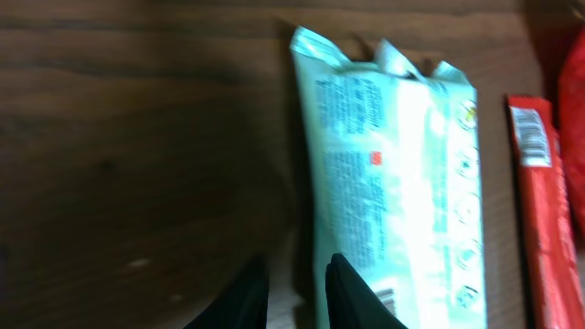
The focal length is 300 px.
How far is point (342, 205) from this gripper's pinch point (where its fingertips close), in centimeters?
2.8

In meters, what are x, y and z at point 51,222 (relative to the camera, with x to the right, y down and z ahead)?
(-0.079, 0.019, 0.095)

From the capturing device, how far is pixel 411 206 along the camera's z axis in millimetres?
108

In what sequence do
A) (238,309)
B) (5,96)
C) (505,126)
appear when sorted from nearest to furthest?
(238,309) → (5,96) → (505,126)

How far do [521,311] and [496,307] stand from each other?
17 millimetres

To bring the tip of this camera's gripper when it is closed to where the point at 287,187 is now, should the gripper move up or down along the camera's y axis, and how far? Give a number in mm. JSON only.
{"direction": "up", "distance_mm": 24}

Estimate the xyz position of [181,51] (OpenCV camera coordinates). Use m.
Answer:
(-0.044, -0.044, 0.114)

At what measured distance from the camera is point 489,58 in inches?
6.54

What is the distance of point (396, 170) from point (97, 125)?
0.350 ft

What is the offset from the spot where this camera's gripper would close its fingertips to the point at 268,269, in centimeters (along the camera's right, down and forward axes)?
(-0.9, 0.7, 2.0)

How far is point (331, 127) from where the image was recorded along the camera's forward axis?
10.4cm

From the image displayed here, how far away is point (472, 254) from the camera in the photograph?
0.12m

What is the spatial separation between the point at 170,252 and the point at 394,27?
143 millimetres

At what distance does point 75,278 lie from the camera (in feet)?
0.31

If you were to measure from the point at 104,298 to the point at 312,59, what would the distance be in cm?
10.9

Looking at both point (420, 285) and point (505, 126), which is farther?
point (505, 126)

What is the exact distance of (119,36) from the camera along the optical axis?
10.7 centimetres

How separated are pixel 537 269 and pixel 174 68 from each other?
19.6 cm

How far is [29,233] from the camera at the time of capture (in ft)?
0.31

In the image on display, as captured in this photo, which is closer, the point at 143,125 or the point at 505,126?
the point at 143,125

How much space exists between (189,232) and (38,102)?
2.60 inches

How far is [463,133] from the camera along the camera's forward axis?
0.385 ft

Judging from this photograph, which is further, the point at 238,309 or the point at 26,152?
the point at 26,152

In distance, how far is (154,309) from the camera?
4.01 inches

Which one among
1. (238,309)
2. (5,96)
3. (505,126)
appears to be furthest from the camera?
(505,126)

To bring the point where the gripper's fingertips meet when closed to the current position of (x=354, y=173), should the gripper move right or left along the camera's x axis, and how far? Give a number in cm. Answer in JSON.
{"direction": "right", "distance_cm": 2.2}

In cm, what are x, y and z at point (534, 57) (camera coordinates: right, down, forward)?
(14.5, -6.5, 17.8)
